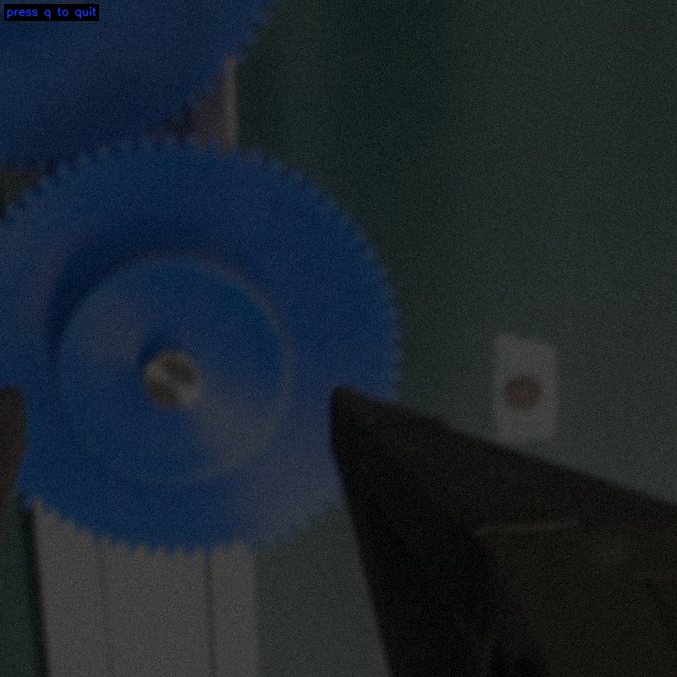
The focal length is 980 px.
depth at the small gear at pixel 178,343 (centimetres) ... 21.4
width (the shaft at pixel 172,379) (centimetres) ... 1.2
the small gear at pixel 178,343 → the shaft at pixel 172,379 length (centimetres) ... 0.8
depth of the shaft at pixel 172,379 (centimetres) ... 21.3
